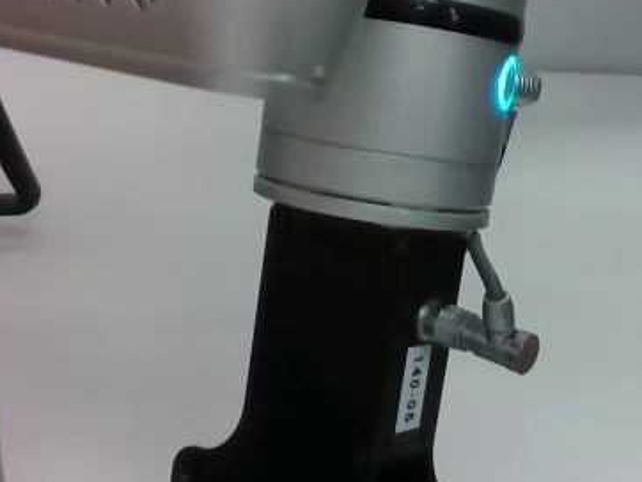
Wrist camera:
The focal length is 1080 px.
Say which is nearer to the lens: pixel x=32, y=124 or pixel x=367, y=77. The nearer one is pixel x=367, y=77.
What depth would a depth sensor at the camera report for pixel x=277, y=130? Estimated at 0.207 metres.
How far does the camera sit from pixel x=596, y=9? Depth: 0.800 metres.
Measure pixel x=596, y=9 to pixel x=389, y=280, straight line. Somewhere around 0.653 metres.
